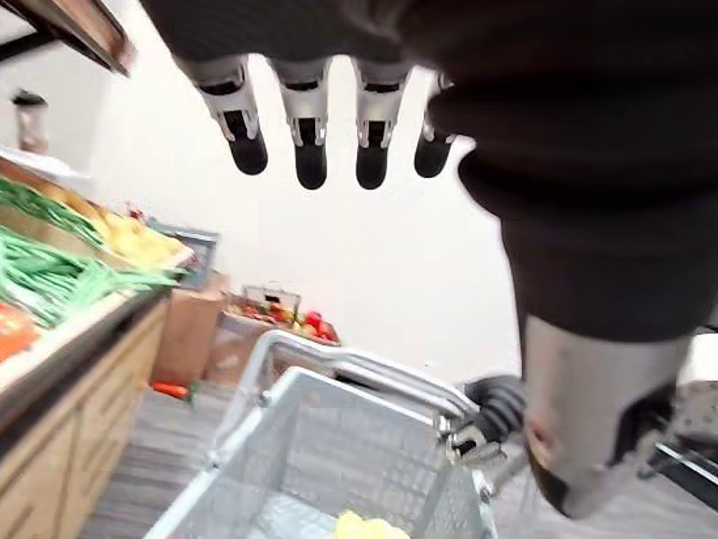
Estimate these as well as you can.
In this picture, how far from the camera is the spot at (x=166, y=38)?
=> 0.080 meters.
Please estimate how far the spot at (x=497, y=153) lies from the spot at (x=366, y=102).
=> 0.084 meters.
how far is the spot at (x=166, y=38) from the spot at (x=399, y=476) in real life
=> 0.612 meters.
